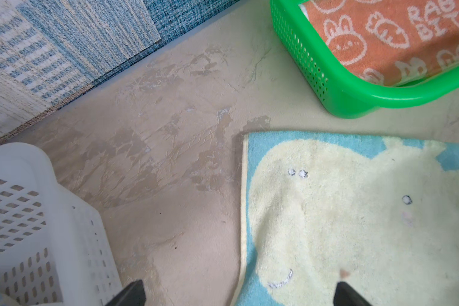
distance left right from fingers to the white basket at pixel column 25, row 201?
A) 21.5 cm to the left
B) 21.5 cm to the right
A
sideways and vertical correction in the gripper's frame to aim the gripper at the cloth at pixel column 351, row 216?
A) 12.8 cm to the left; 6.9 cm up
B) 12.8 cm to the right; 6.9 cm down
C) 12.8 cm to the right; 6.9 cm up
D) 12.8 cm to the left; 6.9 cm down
B
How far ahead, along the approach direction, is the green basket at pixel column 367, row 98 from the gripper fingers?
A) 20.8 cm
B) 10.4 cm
B
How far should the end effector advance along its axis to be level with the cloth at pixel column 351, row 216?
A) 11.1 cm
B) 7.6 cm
A
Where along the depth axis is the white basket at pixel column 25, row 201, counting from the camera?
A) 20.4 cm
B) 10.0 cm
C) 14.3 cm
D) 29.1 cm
A
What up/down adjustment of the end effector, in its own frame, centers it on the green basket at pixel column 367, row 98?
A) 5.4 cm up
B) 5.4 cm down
A
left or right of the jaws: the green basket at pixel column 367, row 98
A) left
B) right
B
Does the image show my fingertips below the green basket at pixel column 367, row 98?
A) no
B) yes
B
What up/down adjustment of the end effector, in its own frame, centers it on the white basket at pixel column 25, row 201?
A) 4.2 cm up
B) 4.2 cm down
B
